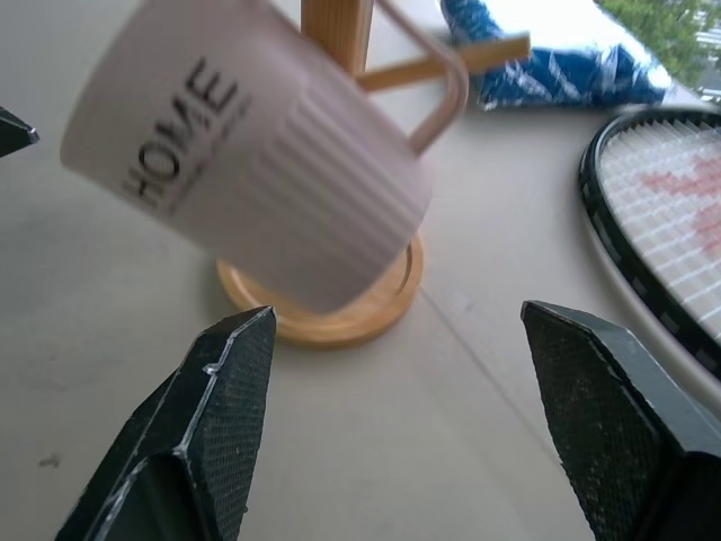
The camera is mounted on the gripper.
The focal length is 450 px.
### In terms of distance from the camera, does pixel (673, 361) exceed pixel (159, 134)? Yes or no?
Yes.

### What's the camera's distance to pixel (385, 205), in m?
Depth: 0.154 m.

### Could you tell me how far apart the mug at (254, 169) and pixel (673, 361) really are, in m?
Just about 0.239 m.

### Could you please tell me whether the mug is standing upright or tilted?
The mug is tilted.

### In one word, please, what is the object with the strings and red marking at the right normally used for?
Sport

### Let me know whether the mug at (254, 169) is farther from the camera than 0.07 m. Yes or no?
Yes.

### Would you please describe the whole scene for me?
A pale pinkish mug hangs on a wooden stand with a round base, set on a light-coloured surface. To the right is part of a strung racket with a dark frame, and behind it lies a shiny blue and white package with some greenery beyond. Dark gripper fingers show at the edges of the view.

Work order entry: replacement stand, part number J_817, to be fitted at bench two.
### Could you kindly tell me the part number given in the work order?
The part number is J_817.

